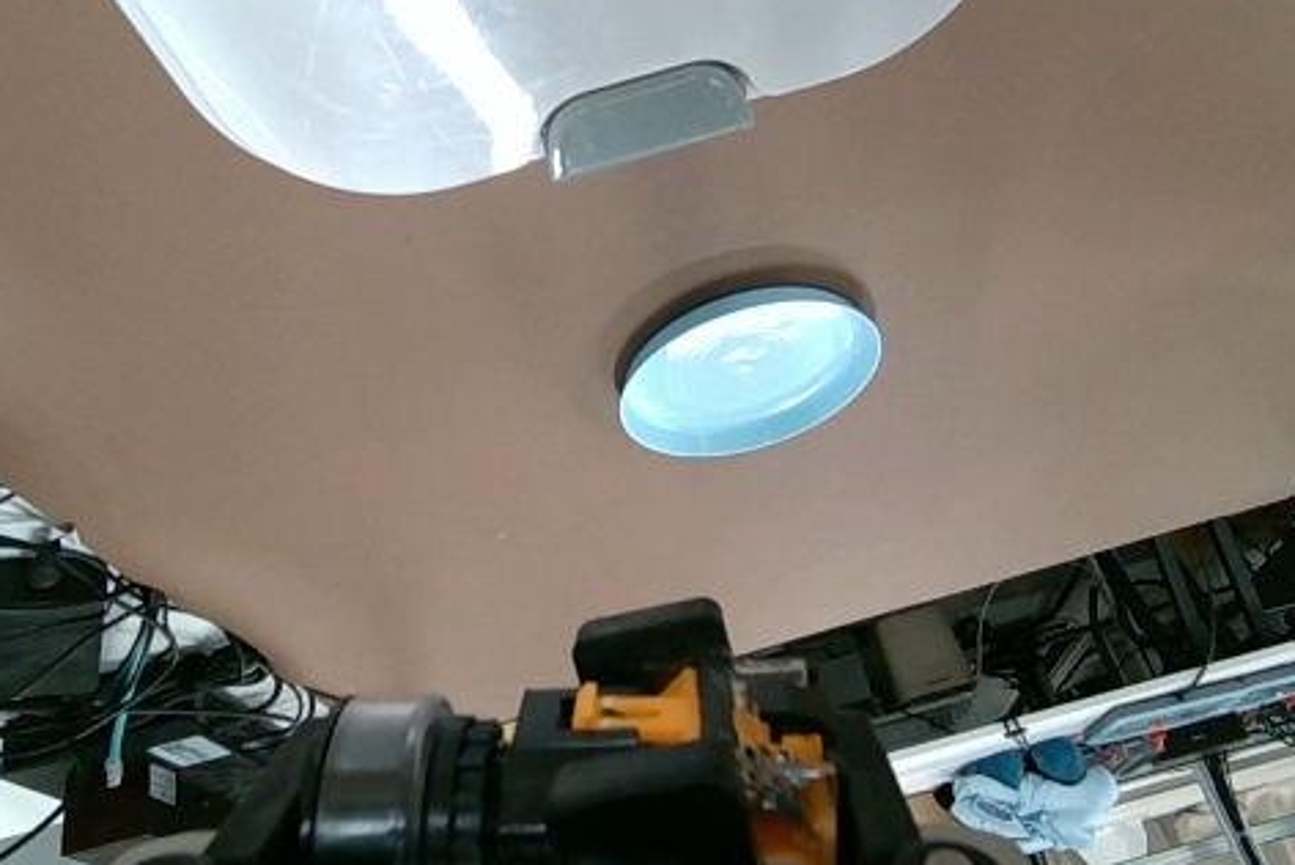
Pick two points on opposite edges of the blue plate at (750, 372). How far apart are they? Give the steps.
Physical span ≈ 18.1 cm
Edges: (622, 402), (880, 337)
Span in pixels = √((880 − 622)² + (402 − 337)²) = 266 px
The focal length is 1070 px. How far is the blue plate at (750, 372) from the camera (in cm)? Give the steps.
Distance = focal length × physical span ÷ span in pixels = 1070 × 18.1 ÷ 266 = 72.8 cm
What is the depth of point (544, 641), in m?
1.100
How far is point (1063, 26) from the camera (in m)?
0.543
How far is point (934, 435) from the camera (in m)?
0.902
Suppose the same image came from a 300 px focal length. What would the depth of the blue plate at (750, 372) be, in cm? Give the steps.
Distance = focal length × physical span ÷ span in pixels = 300 × 18.1 ÷ 266 = 20.4 cm
